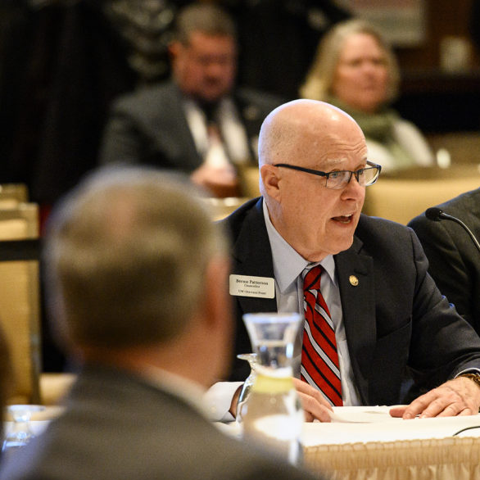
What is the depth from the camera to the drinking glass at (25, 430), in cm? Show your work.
Opposite edges: (5, 422), (47, 422)
Actual size across the view ≈ 6.5 cm
Apparent size = 47 − 5 = 42 px
Focal length ≈ 4110 px
Depth = focal length × actual size / apparent size = 4110 × 6.5 / 42 = 636.1 cm
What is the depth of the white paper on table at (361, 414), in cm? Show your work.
Opposite edges: (331, 419), (399, 418)
Actual size across the view ≈ 10.8 cm
Apparent size = √((399 − 331)² + (419 − 418)²) = 68 px
Depth = focal length × actual size / apparent size = 4110 × 10.8 / 68 = 652.8 cm
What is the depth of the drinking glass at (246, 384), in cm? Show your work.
Opposite edges: (242, 354), (240, 422)
Actual size across the view ≈ 10.6 cm
Apparent size = √((242 − 240)² + (422 − 354)²) = 68 px
Depth = focal length × actual size / apparent size = 4110 × 10.6 / 68 = 640.7 cm
